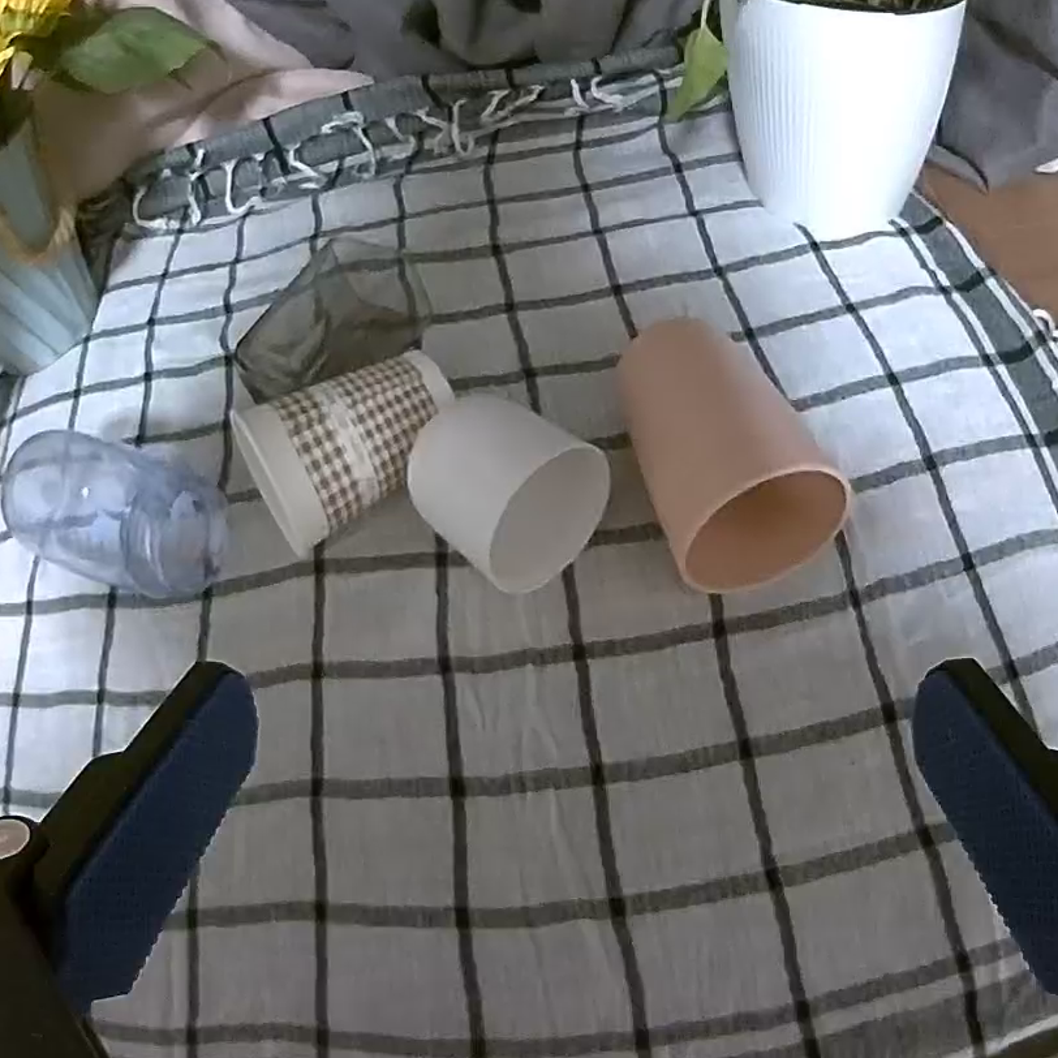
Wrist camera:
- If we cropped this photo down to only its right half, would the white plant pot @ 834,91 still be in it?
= yes
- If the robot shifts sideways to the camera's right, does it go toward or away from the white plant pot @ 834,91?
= toward
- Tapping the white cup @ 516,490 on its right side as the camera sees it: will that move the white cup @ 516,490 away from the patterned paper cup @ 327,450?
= no
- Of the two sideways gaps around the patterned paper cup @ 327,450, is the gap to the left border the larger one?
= no
